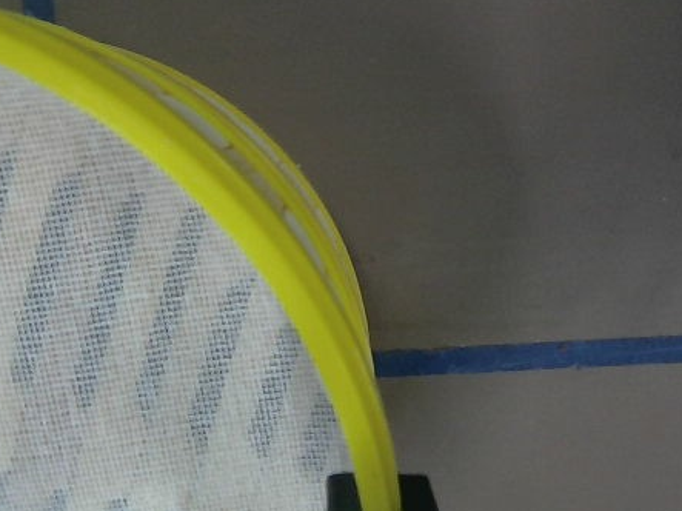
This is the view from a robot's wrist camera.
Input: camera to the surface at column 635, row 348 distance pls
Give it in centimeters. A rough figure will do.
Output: 25 cm
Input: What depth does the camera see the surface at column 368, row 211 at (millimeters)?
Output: 242 mm
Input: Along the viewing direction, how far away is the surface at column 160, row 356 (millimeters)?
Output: 190 mm
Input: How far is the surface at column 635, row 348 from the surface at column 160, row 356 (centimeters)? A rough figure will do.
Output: 16 cm
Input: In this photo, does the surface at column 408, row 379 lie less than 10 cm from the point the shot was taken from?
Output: nope
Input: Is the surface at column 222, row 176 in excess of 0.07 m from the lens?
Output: yep
